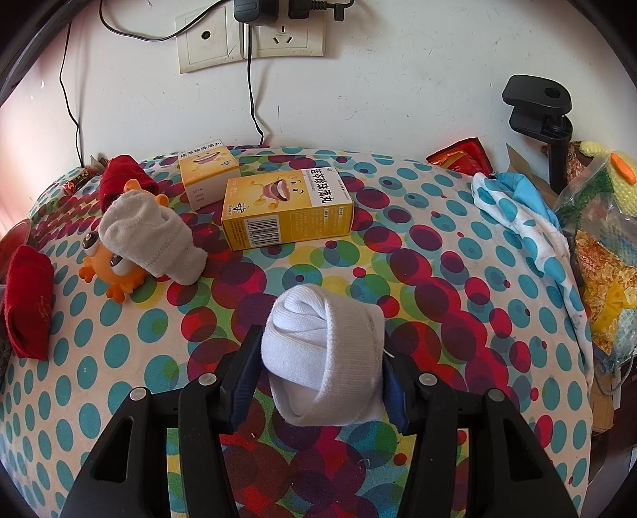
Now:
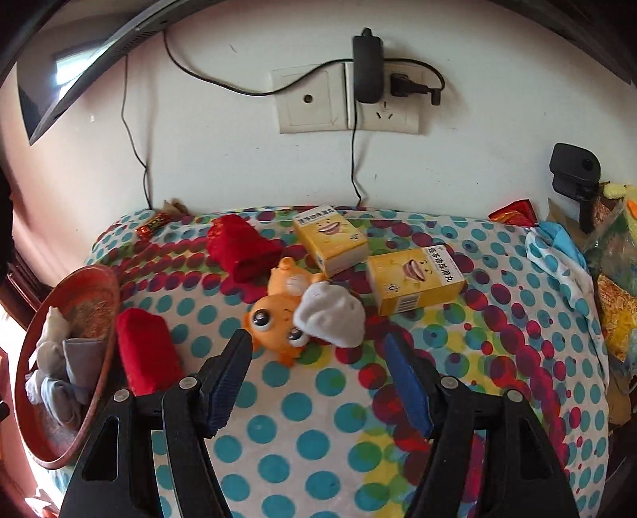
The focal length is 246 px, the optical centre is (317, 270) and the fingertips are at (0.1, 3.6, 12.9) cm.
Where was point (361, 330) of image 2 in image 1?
[184, 259]
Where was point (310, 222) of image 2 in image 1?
[190, 155]
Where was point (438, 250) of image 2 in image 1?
[325, 171]
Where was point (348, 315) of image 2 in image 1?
[147, 229]
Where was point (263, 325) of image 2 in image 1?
[89, 247]
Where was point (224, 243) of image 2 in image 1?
[104, 180]
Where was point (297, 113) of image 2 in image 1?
[195, 51]
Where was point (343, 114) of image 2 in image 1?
[239, 45]
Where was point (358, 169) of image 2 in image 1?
[259, 102]
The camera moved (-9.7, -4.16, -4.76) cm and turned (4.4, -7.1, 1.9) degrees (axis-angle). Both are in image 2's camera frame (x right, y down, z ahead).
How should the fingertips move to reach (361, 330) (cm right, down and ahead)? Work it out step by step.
Same point in image 1: (184, 259)
Lens distortion: too large to triangulate
Depth by eye ≈ 18.3 cm
Right of the camera ≈ 3.4 cm
Down from the camera ≈ 4.6 cm
From the fingertips = (right, down, depth) - fingertips = (3.4, 4.6, 18.3) - (0.1, 3.6, 12.9) = (3.3, 1.0, 5.4) cm
Between the fingers? no
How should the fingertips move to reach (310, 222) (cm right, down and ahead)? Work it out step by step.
Same point in image 1: (190, 155)
Lens distortion: too large to triangulate
Depth by eye ≈ 27.5 cm
Right of the camera = (x - centre x) × depth / focal length = (310 - 317) × 27.5 / 246 = -0.8 cm
Down from the camera = (y - centre y) × depth / focal length = (222 - 270) × 27.5 / 246 = -5.4 cm
From the fingertips = (right, down, depth) - fingertips = (-0.8, -5.4, 27.5) - (0.1, 3.6, 12.9) = (-0.9, -9.0, 14.6) cm
Between the fingers? no
